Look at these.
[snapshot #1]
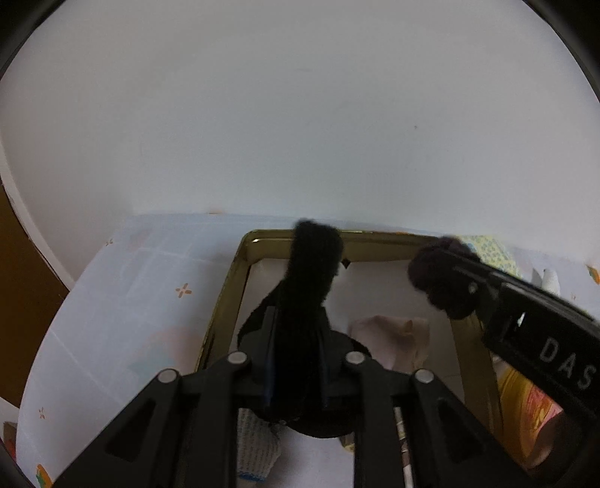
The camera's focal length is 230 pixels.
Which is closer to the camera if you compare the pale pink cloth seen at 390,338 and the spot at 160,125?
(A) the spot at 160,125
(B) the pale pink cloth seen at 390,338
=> B
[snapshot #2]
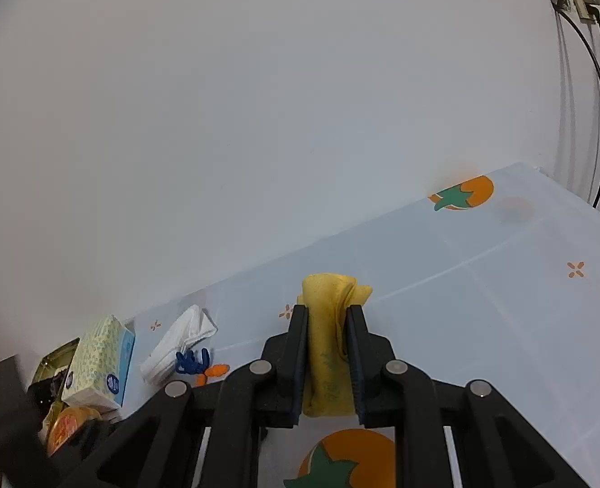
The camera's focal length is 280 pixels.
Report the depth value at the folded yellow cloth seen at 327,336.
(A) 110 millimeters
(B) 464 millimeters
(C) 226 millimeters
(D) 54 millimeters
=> A
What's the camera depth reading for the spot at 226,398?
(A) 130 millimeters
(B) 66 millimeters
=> B
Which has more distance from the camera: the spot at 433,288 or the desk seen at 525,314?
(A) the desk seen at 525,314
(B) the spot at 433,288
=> B
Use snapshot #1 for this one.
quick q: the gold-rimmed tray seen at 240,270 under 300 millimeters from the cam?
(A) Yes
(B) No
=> A
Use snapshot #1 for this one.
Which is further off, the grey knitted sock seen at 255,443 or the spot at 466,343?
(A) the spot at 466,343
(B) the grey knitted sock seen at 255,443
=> A
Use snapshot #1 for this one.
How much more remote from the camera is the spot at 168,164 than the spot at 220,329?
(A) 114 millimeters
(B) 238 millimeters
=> A
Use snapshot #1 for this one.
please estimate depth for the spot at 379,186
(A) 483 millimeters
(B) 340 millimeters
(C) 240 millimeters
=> C
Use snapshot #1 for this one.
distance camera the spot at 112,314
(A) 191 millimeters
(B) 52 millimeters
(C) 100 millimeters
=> A
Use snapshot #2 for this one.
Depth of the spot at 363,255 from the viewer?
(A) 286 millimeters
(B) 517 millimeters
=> A
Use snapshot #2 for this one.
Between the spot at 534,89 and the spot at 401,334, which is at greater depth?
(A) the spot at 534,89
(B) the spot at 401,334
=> A
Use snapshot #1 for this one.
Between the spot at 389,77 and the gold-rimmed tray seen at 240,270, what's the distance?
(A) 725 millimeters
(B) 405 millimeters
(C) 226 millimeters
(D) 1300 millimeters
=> C
